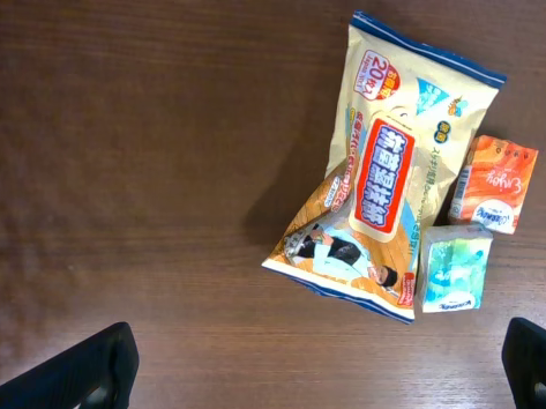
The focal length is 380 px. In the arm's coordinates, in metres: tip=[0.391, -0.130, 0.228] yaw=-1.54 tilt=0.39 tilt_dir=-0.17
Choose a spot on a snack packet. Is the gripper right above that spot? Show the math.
Snack packet: at (418, 93)
Spot straight below the gripper: (301, 234)
Offset right in the image ≈ 0.093 m
Offset up in the image ≈ 0.112 m
Image right, in the arm's axes = (cos(yaw), sin(yaw)) = (cos(-1.54), sin(-1.54)) = (0.031, -1.000)
Image up, in the arm's axes = (-sin(yaw), cos(yaw)) = (1.000, 0.031)
Move = offset right · image right + offset up · image up = 0.093 · (0.031, -1.000) + 0.112 · (1.000, 0.031) = (0.115, -0.090) m
Target = tip + move = (0.391, -0.130) + (0.115, -0.090) = (0.506, -0.220) m
Distance to move = √(0.115² + (-0.090)²) = 0.146 m
Lined up (within 0.02 m)? 0.146 ≥ 0.02, so no
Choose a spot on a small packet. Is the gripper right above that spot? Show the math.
Small packet: at (495, 177)
Spot straight below the gripper: (301, 234)
Offset right in the image ≈ 0.162 m
Offset up in the image ≈ 0.046 m
Image right, in the arm's axes = (cos(yaw), sin(yaw)) = (cos(-1.54), sin(-1.54)) = (0.031, -1.000)
Image up, in the arm's axes = (-sin(yaw), cos(yaw)) = (1.000, 0.031)
Move = offset right · image right + offset up · image up = 0.162 · (0.031, -1.000) + 0.046 · (1.000, 0.031) = (0.051, -0.161) m
Target = tip + move = (0.391, -0.130) + (0.051, -0.161) = (0.442, -0.291) m
Distance to move = √(0.051² + (-0.161)²) = 0.169 m
Lined up (within 0.02 m)? 0.169 ≥ 0.02, so no
